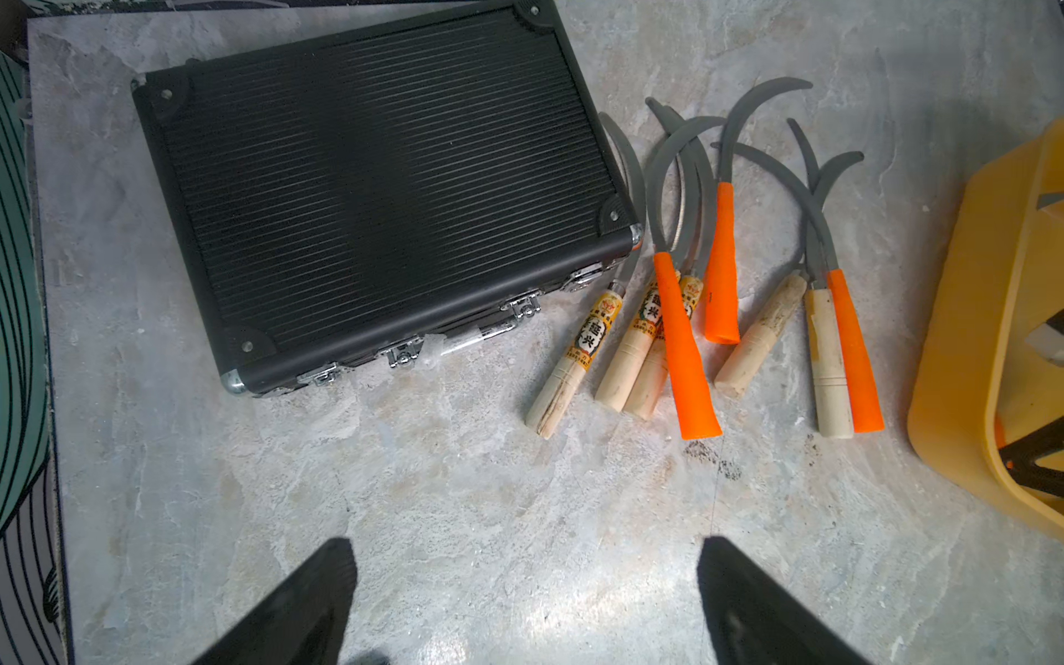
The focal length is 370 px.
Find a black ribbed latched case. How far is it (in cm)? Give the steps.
Location: (374, 195)
Opposite edges: (179, 244), (601, 129)
Size in the image = √((601 − 179)² + (244 − 129)²) = 437 px
True size ≈ 29.0 cm
Distance from the camera = focal length × true size ÷ size in the image = 370 × 29.0 ÷ 437 = 24.6 cm
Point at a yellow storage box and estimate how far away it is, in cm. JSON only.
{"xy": [967, 322], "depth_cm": 34.2}
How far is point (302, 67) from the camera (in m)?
0.253
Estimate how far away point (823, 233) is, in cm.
36.4
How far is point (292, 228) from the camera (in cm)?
24.0
